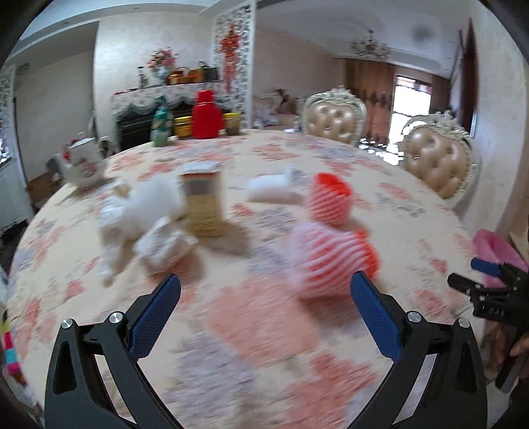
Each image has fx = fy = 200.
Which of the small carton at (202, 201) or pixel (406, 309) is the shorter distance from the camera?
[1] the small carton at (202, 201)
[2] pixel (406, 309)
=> 2
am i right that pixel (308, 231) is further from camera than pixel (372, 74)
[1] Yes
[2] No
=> 2
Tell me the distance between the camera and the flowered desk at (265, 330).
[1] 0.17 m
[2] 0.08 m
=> 1
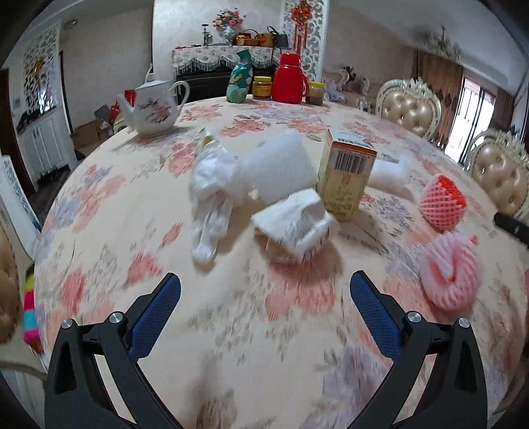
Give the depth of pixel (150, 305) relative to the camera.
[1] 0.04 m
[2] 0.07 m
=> 2
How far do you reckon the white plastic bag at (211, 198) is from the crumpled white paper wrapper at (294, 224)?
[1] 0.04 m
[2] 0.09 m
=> 2
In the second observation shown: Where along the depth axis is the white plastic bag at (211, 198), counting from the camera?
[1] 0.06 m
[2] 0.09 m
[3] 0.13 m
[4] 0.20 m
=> 4
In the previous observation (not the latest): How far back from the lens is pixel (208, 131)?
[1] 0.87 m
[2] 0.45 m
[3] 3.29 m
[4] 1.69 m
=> 1
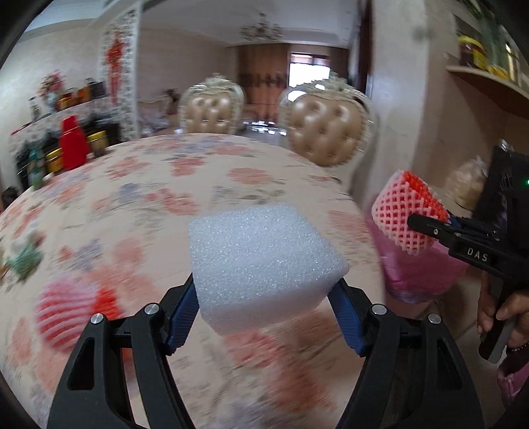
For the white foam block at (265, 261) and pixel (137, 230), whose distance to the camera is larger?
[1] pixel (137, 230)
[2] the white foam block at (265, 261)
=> 1
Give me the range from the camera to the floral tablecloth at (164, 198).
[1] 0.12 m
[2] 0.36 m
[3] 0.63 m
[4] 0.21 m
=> 2
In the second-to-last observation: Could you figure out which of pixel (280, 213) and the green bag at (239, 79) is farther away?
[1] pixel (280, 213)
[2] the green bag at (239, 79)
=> 2
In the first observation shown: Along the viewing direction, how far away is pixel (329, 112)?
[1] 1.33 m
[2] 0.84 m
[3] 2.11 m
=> 1
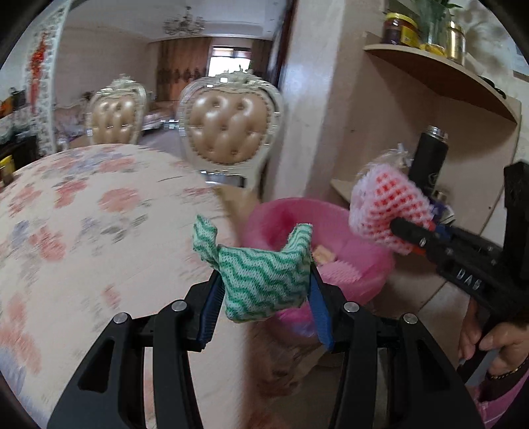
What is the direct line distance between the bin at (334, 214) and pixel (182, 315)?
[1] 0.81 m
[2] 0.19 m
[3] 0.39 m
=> 3
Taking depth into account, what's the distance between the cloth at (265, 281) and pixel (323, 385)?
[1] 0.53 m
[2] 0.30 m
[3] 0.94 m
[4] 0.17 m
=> 3
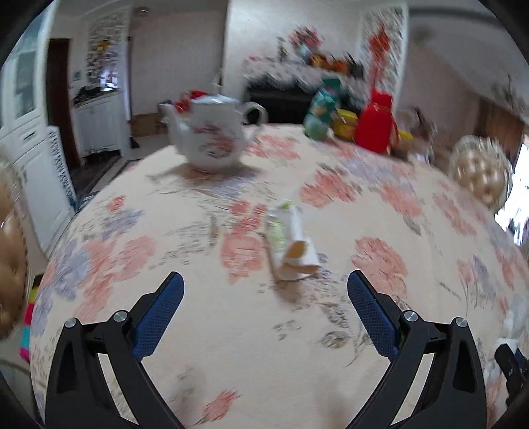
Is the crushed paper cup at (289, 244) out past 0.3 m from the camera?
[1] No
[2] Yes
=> 1
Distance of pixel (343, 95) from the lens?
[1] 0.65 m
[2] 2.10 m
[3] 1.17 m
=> 2
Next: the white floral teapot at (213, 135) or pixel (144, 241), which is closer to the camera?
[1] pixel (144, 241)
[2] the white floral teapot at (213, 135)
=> 1
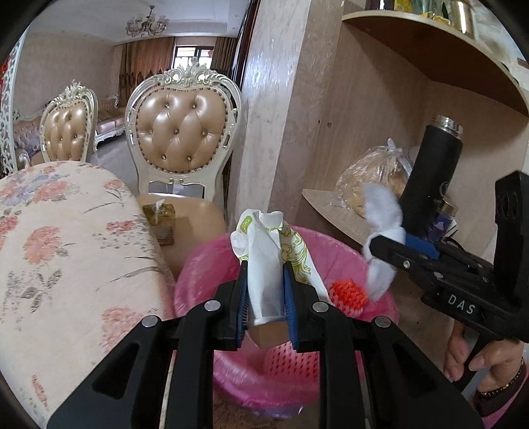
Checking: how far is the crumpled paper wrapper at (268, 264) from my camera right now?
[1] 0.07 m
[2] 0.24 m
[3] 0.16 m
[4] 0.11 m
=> 4
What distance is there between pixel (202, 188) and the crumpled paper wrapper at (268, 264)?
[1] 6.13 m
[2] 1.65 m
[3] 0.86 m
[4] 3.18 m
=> 3
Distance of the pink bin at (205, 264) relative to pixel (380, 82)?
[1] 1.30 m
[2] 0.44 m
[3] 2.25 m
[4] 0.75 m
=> 2
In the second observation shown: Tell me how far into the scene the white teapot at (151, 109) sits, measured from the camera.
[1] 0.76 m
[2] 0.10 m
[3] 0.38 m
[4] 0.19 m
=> 3
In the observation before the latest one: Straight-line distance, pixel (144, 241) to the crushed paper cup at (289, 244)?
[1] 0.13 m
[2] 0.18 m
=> 2
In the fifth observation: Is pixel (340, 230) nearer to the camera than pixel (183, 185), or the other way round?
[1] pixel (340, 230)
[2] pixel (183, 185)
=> 1
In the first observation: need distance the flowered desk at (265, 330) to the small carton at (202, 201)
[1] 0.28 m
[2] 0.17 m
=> 2
